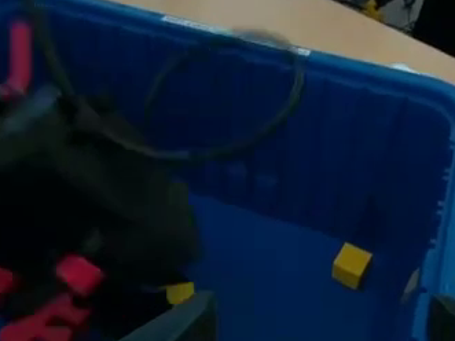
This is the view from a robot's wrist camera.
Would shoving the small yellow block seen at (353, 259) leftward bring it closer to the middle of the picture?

yes

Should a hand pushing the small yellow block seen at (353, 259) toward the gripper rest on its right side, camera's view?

yes

